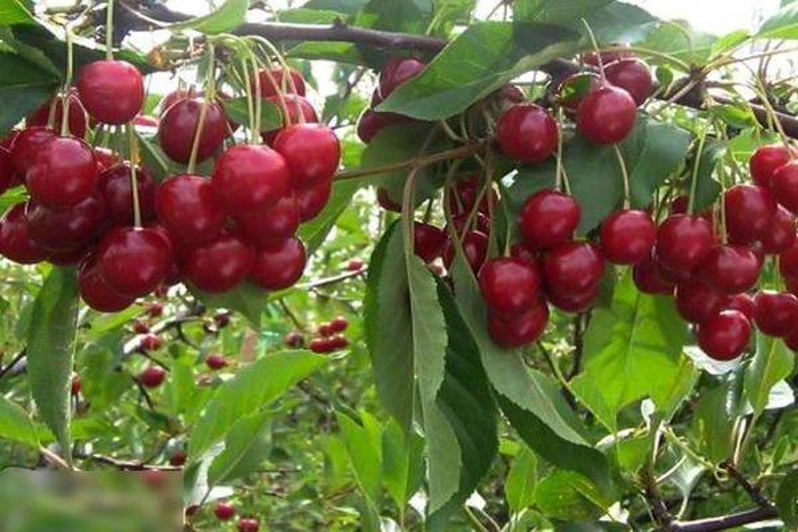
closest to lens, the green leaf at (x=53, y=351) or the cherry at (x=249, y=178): cherry
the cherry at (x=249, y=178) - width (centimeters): 2
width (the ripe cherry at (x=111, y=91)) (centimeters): 2
